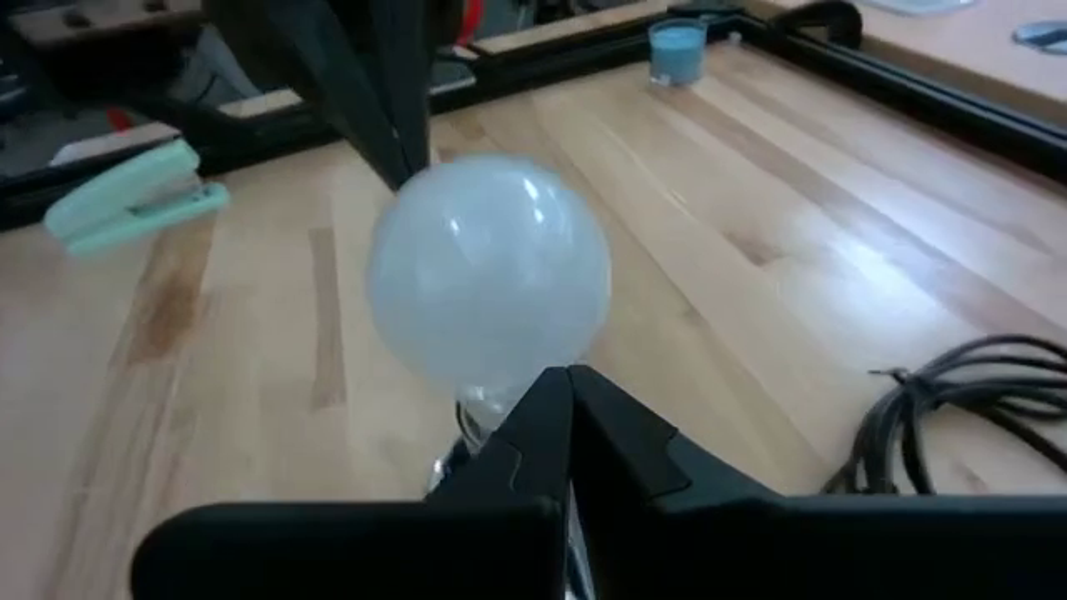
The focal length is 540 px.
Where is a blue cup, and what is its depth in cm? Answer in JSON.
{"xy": [679, 34], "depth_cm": 48.2}
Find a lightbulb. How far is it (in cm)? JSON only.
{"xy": [490, 259], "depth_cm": 11.3}
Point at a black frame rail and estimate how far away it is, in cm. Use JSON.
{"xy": [257, 139], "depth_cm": 48.0}
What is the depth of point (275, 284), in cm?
34.9
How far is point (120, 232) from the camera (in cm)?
41.4
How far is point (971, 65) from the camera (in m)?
0.424
